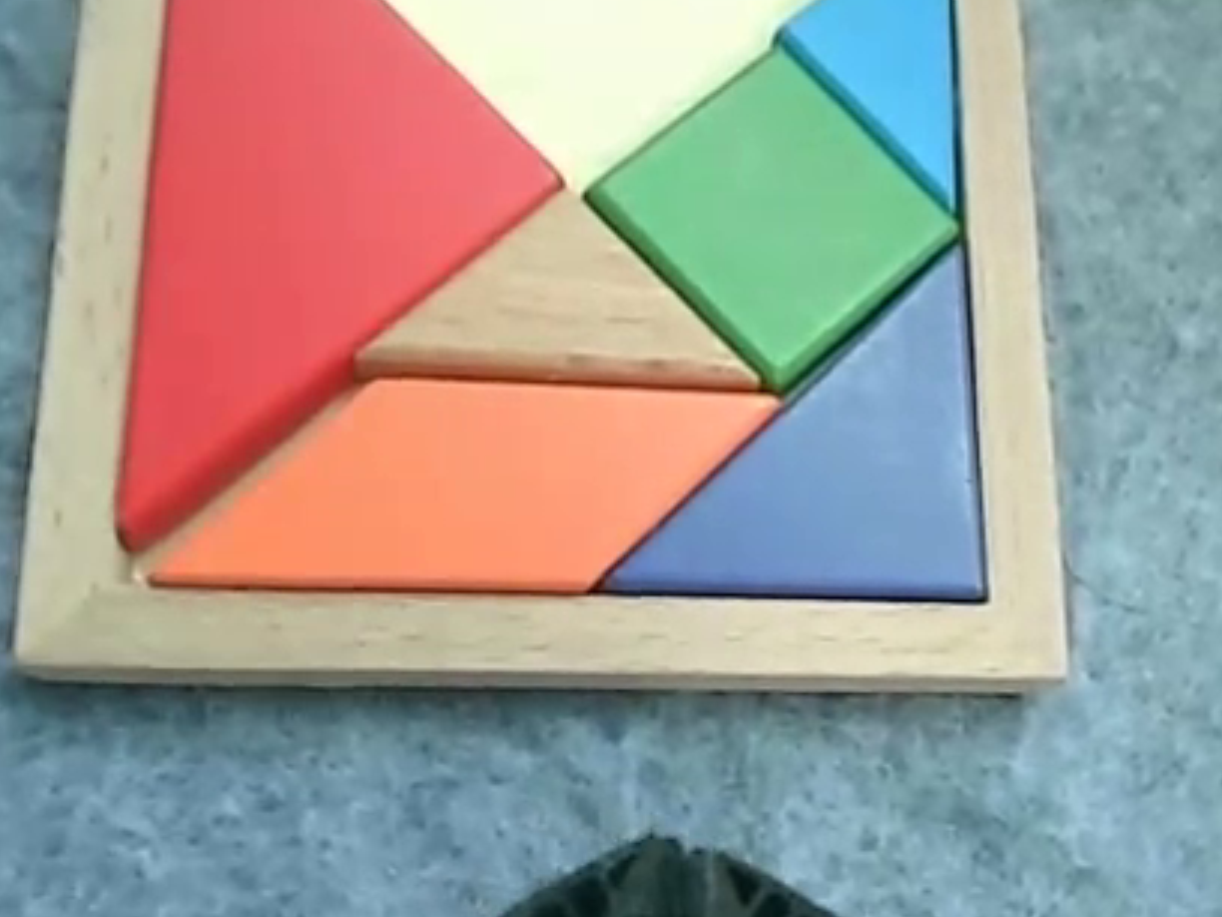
more remote of the light blue triangle seen at [885, 40] and the orange parallelogram seen at [456, 486]:
the light blue triangle
the green square seen at [765, 202] width estimate:
1.4 in
real distance the light blue triangle seen at [885, 40] to the red triangle seen at [304, 172]:
3.1 in
direct distance the orange parallelogram seen at [456, 486]–the tray seen at [1022, 355]:
3.0 in
